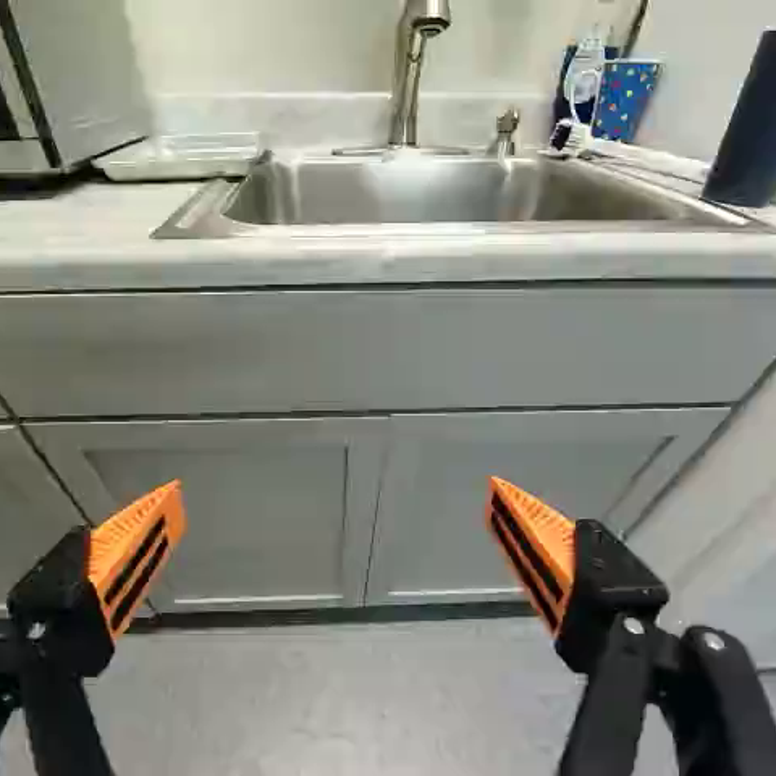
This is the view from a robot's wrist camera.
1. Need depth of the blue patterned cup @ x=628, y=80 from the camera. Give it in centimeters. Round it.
around 61 cm
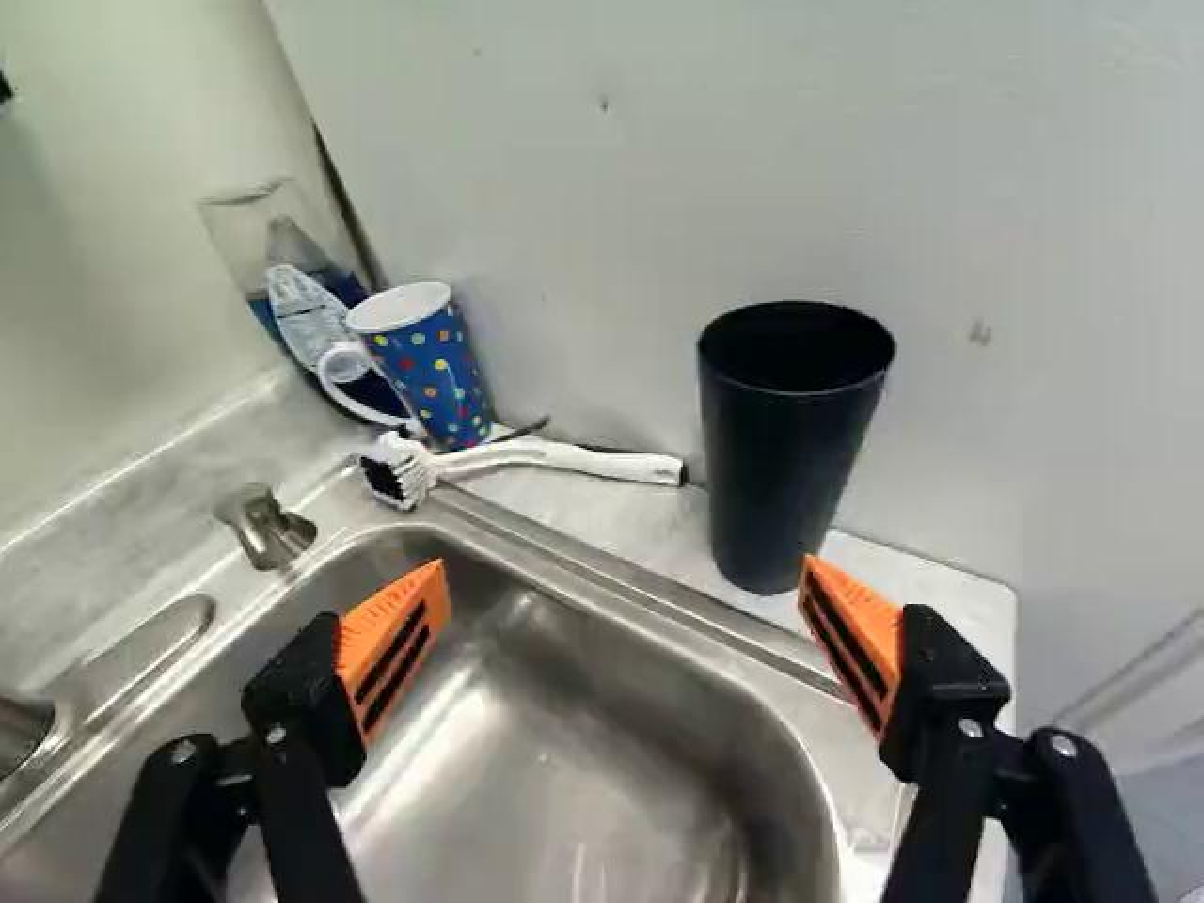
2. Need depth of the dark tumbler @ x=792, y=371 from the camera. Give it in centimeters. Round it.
around 26 cm
